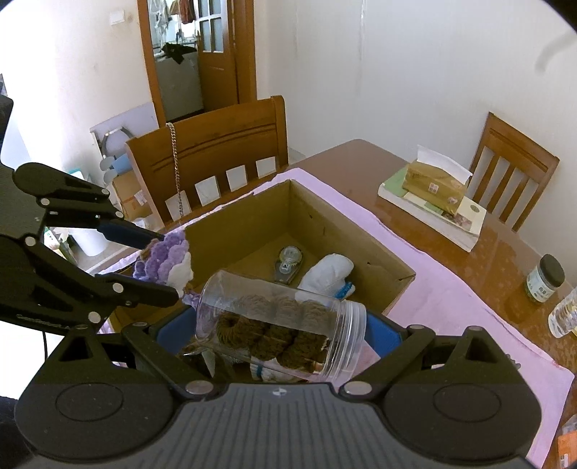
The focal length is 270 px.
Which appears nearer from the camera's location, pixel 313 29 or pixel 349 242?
pixel 349 242

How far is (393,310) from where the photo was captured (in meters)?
0.360

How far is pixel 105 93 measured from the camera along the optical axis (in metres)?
1.137

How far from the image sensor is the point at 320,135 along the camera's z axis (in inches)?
67.91

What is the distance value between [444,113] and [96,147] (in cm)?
192.8

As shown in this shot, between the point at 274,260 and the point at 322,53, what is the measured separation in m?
1.516

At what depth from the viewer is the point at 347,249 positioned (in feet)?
1.142

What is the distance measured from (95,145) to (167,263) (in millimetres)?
1635

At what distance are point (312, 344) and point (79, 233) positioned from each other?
64.12 inches

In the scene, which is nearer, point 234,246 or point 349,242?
point 349,242

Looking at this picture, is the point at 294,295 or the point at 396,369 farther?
the point at 294,295

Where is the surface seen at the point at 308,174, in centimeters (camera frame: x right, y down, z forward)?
(6.5, -16.3, 58.8)

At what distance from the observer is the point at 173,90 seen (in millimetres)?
2218

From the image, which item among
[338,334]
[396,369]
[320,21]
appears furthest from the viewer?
[320,21]

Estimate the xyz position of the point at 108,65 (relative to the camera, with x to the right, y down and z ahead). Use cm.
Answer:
(-97.2, -103.9, 103.2)

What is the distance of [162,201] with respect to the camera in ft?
1.816

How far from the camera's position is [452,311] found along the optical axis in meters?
0.350

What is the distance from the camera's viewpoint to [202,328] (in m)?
0.127

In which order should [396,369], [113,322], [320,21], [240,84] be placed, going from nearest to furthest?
[396,369] < [113,322] < [320,21] < [240,84]

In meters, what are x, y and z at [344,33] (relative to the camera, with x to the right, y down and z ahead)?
(0.364, -1.190, 1.108)

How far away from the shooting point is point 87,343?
0.068 meters

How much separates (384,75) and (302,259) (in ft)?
4.138

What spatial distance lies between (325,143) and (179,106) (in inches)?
65.25
